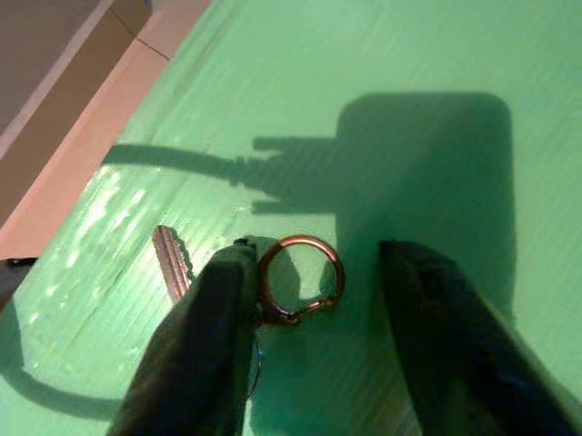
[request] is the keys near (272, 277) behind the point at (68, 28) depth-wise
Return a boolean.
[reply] False
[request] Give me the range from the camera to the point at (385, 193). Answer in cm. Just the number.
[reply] 10.7
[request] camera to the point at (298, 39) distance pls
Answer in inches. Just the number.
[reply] 4.3
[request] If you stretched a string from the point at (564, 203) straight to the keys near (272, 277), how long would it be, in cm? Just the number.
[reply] 8.6
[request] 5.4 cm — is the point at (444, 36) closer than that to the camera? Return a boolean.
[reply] False
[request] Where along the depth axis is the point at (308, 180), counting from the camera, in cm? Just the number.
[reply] 10.8
